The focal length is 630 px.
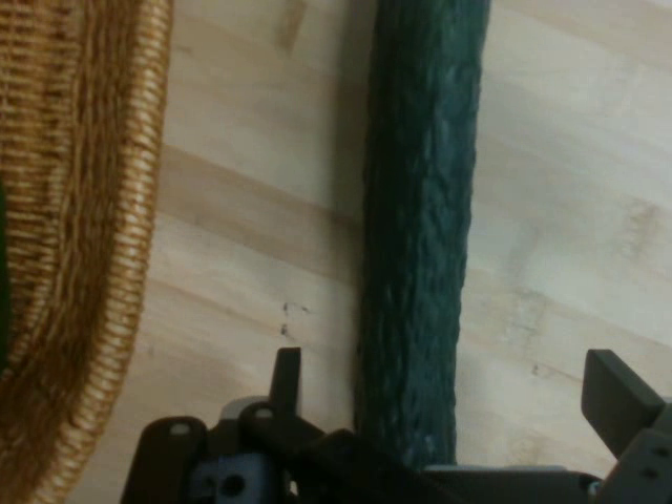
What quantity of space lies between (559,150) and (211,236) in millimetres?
143

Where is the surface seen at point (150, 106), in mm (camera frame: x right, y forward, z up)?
(-52, 178, 40)

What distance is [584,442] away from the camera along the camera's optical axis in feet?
0.860

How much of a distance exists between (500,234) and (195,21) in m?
0.148

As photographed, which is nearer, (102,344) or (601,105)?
(102,344)

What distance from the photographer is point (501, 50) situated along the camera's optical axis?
0.816 feet

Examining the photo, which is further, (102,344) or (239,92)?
(239,92)

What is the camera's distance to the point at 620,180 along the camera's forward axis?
0.833 feet

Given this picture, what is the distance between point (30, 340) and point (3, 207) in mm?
52

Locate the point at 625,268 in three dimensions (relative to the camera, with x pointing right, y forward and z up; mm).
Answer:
(115, 255, -7)

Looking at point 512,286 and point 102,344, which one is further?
point 512,286

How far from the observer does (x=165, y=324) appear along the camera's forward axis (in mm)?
256

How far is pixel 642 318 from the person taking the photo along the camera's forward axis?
257mm

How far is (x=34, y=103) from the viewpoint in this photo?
0.796 ft

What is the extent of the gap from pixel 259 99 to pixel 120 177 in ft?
0.313

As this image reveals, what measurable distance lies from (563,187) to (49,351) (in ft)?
0.684

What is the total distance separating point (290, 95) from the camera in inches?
10.13

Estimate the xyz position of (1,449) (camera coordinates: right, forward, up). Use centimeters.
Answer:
(-11.9, 22.8, -7.1)

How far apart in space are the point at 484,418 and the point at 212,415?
0.360 feet

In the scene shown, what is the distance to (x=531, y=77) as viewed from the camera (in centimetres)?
25.0

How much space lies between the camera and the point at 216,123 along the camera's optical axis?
25.7 centimetres
